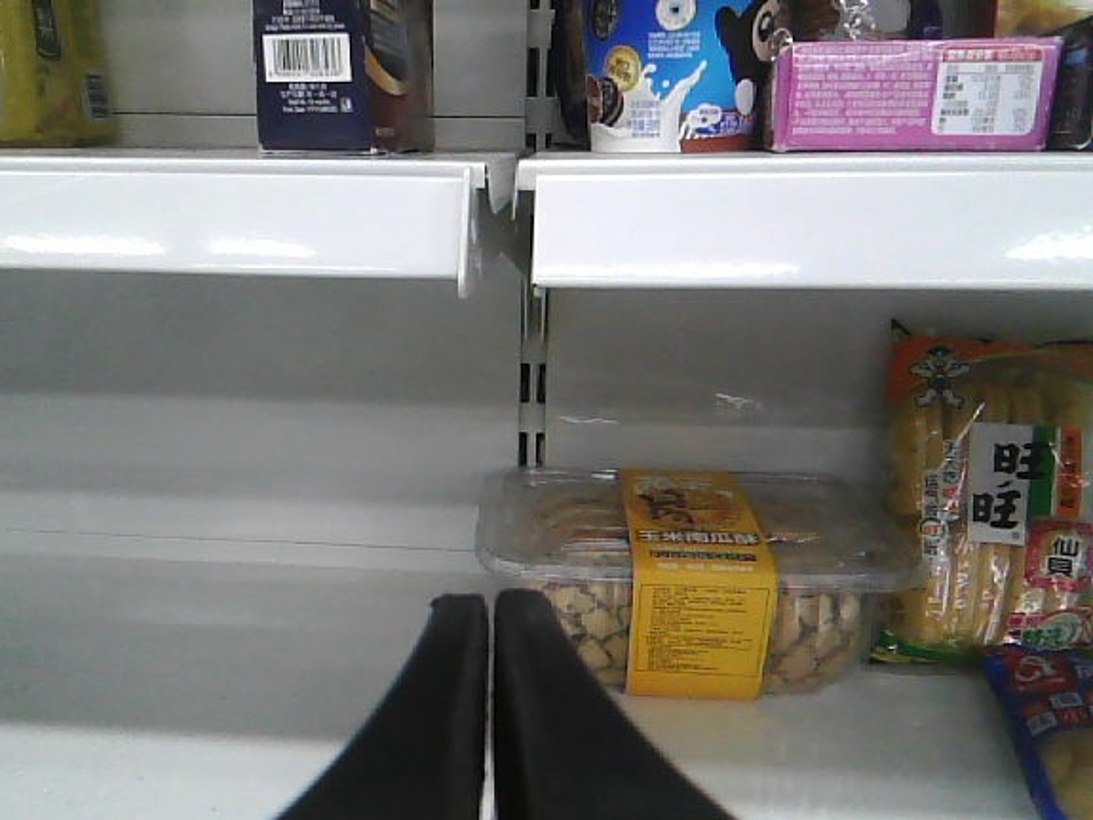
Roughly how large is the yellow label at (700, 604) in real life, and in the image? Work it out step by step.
Actual size ≈ 14.5 cm
Opposite edges: (696, 471), (704, 698)
Size in the image = √((704 − 696)² + (698 − 471)²) = 227 px
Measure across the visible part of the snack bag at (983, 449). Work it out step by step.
Actual size ≈ 18.2 cm
Opposite edges: (983, 341), (983, 647)
Size in the image = 647 − 341 = 306 px
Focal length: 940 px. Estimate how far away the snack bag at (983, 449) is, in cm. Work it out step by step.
Depth = focal length × actual size / size in the image = 940 × 18.2 / 306 = 55.9 cm
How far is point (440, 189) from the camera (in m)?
0.26
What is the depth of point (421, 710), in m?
0.09
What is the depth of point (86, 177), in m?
0.27
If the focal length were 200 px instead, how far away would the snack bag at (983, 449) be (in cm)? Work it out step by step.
Depth = focal length × actual size / size in the image = 200 × 18.2 / 306 = 11.9 cm
